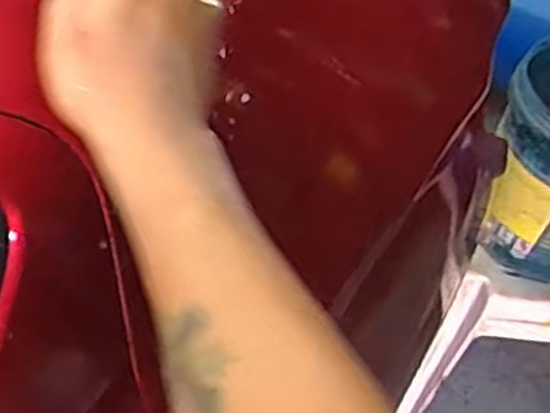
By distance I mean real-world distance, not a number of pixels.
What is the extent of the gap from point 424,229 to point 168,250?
30.46 inches

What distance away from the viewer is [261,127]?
134.3cm

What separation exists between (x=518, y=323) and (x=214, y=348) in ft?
4.089

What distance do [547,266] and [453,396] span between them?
475mm

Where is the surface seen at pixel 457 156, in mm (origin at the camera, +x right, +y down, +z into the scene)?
(234, -64, 1084)

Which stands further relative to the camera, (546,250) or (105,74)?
(546,250)

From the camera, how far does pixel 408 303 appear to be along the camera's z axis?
1090mm

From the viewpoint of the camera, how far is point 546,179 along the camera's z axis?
1.364 m

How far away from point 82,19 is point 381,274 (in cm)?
78.4

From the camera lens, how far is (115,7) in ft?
1.276

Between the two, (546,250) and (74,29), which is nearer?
(74,29)

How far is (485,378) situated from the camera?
71.58 inches

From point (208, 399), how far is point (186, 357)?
0.90 inches

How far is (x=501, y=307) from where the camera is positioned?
4.865 feet

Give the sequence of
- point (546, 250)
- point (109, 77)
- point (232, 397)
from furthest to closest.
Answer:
point (546, 250) > point (109, 77) > point (232, 397)

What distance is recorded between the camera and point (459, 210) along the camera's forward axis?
1.079 meters

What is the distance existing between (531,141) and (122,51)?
3.425ft

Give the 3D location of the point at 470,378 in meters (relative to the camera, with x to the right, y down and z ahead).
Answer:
(0.429, 0.383, 1.838)

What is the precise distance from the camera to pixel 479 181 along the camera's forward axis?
107.5 centimetres

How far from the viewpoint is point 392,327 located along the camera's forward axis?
109.4 centimetres

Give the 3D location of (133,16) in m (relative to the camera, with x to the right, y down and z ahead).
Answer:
(-0.069, -0.092, 0.392)

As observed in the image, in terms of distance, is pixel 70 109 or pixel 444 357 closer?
pixel 70 109

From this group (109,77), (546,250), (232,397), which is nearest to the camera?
(232,397)
